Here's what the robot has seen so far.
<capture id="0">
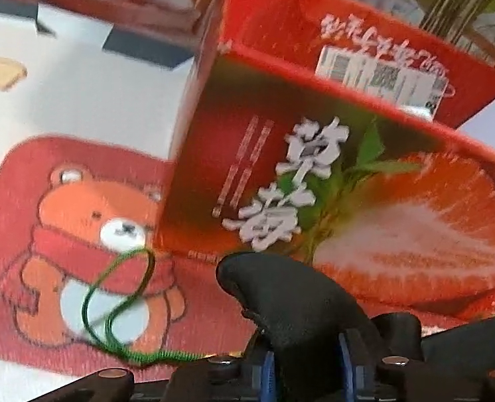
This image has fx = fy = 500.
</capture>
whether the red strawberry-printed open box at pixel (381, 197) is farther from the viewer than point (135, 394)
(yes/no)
yes
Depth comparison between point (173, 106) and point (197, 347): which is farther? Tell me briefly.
Looks like point (173, 106).
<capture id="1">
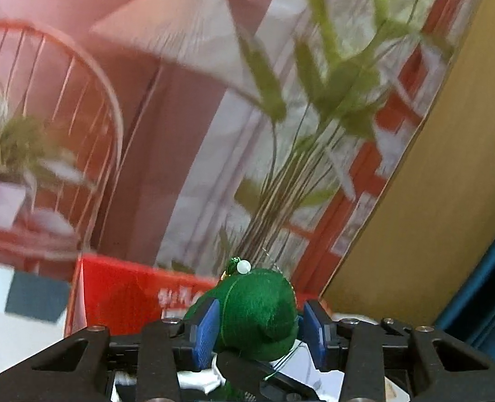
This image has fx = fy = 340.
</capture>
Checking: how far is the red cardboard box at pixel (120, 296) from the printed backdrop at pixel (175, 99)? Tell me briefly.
Straight line: 29.6 cm.
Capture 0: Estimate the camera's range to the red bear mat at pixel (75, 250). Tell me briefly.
It's 26.4 cm away.
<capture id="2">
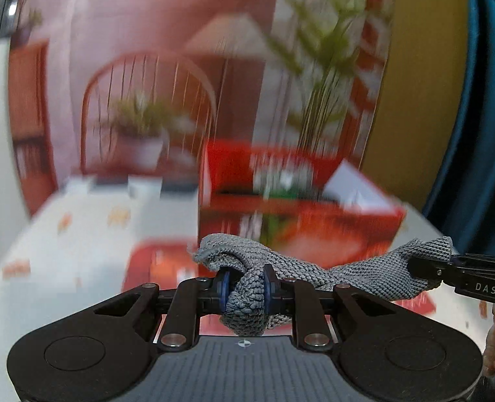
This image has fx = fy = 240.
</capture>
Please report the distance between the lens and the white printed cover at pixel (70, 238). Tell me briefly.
Looks like 34.3 cm.
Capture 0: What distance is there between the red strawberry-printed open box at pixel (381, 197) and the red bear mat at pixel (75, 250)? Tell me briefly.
They're about 17.0 cm apart.
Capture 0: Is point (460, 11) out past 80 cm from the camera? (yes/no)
no
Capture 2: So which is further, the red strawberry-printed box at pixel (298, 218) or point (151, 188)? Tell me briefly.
Point (151, 188) is the more distant one.
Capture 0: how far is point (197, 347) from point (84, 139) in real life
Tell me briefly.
17.6 cm
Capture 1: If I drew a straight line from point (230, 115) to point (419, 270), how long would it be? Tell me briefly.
About 52.8 cm, straight-line.
